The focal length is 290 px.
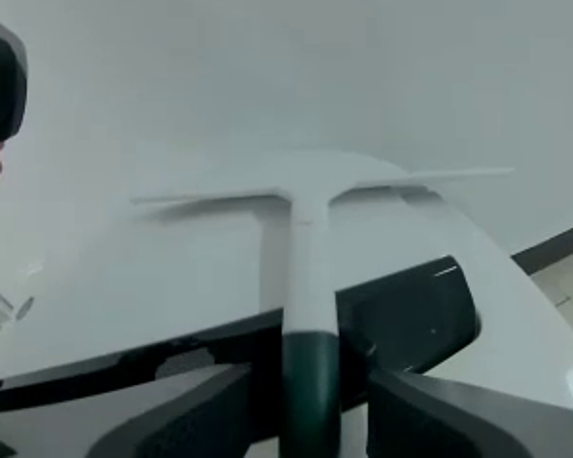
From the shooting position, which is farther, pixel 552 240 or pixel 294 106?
pixel 552 240

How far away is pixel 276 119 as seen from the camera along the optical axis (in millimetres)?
334

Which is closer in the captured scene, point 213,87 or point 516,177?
point 213,87

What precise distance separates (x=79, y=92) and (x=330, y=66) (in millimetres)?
291

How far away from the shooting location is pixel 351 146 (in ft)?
1.195

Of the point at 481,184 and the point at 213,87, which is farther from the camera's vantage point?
the point at 481,184

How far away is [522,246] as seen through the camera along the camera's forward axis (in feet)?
1.734

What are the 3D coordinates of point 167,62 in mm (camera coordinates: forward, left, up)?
(283, 132, 180)

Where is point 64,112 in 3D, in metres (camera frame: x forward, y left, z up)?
(0.295, 0.269, 0.138)

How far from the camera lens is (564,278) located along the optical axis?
0.556m

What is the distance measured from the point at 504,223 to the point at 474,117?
25.8 cm

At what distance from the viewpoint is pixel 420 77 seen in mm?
315

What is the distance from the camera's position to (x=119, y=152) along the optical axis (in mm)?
333

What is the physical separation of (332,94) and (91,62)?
0.279 metres

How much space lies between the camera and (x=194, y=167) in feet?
1.170

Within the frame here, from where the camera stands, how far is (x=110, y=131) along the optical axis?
31.7cm

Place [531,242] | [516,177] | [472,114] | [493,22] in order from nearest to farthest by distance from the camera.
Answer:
[493,22], [472,114], [516,177], [531,242]

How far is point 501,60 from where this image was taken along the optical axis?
0.987 ft

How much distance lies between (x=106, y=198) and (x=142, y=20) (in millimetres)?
226

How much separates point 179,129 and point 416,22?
0.307 metres

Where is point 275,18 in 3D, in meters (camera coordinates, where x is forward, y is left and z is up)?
(0.268, 0.017, 0.222)

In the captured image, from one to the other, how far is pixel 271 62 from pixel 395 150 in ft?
0.655

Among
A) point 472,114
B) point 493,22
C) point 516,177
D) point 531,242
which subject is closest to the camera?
point 493,22
